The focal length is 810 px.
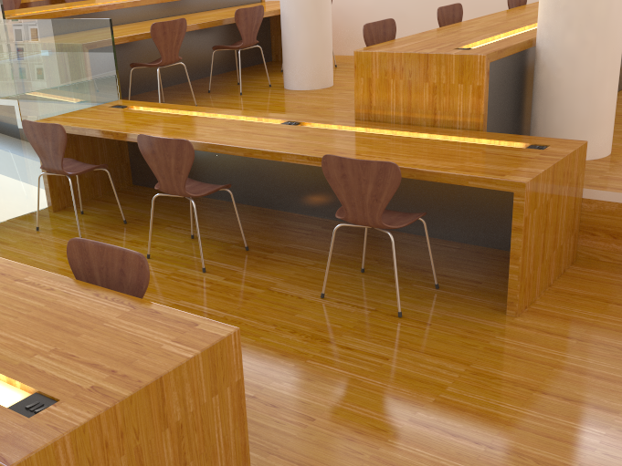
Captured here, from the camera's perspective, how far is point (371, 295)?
12.5 feet

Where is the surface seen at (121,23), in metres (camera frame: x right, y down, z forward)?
(-1.64, -1.81, 6.99)

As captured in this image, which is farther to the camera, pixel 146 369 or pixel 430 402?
pixel 430 402

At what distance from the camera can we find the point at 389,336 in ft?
11.2

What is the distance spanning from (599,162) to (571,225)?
2.08 ft

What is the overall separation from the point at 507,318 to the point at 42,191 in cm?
323

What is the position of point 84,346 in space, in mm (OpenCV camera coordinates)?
(-603, 301, 2110)

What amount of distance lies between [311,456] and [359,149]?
5.89 feet

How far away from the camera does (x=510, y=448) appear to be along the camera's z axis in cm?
265

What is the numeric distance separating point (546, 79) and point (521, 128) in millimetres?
360

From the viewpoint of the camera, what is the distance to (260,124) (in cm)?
464

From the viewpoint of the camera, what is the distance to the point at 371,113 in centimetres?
457

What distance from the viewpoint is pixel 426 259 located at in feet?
13.9

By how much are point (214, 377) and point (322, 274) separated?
78.3 inches

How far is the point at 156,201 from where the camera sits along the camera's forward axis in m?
5.38

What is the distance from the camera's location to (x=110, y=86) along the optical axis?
558 cm

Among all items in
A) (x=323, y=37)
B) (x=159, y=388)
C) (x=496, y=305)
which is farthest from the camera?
(x=323, y=37)

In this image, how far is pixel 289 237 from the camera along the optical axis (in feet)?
15.2

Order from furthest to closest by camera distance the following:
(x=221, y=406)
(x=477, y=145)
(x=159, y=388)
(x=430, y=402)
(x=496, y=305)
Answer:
1. (x=477, y=145)
2. (x=496, y=305)
3. (x=430, y=402)
4. (x=221, y=406)
5. (x=159, y=388)

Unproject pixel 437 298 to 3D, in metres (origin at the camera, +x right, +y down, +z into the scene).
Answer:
(0.58, 0.30, 3.76)

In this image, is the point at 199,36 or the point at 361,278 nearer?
the point at 361,278

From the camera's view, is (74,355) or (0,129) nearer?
(74,355)

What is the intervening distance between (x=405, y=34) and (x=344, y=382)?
593 centimetres
